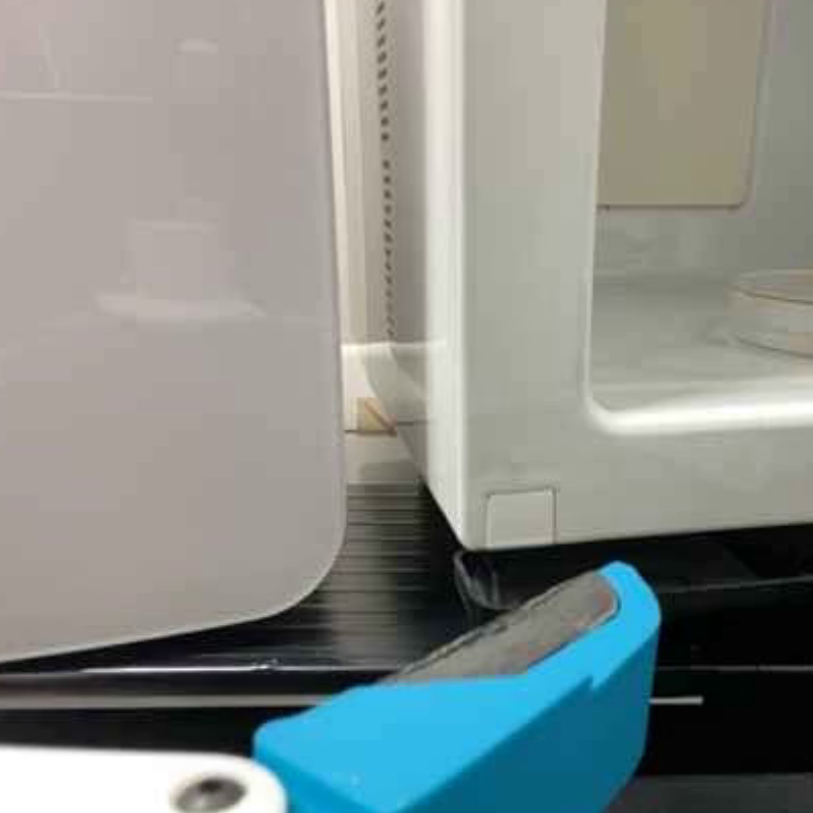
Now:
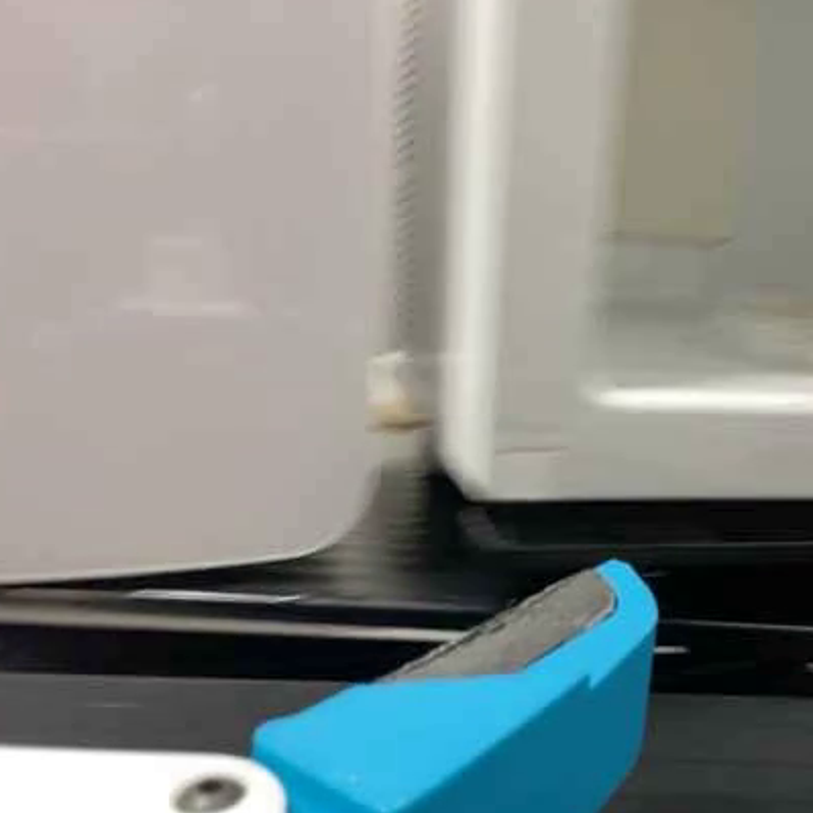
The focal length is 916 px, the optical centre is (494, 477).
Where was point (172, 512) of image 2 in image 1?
[119, 581]
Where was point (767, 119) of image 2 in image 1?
[777, 71]
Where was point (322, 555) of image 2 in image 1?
[298, 613]
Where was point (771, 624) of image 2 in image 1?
[805, 665]
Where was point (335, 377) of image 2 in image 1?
[289, 420]
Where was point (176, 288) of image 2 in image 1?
[94, 335]
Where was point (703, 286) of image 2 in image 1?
[717, 259]
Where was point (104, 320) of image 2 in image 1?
[16, 378]
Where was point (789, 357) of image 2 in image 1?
out of view
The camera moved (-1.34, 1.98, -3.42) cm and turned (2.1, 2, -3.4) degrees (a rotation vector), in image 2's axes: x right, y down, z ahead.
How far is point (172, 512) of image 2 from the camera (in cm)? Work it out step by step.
Same point in image 1: (119, 581)
Lens distortion: small
Corrected for the turn = (119, 581) rotated by (-2.1, -2, 3.4) degrees = (73, 593)
Shift in x = 73 − 172 = -99 px
Pixels from centre = 73 − 494 = -421 px
Depth = (focal length × move right − pixels from centre × move ahead) ÷ shift = (916 × (-1.34) − (-421) × (-3.42)) ÷ (-99) = (-1227.44 − 1439.82) ÷ (-99) = -2667.26 ÷ (-99) = 26.9 cm
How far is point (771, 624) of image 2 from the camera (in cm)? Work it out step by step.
Same point in image 1: (805, 665)
Lens distortion: small
Corrected for the turn = (805, 665) rotated by (-2.1, -2, 3.4) degrees = (760, 715)
Shift in y = 715 − 624 = 91 px
Pixels from centre = 715 − 477 = 238 px
Depth = (focal length × move down − pixels from centre × move ahead) ÷ shift = (916 × 1.98 − 238 × (-3.42)) ÷ 91 = (1813.68 − (-813.96)) ÷ 91 = 2627.64 ÷ 91 = 28.9 cm
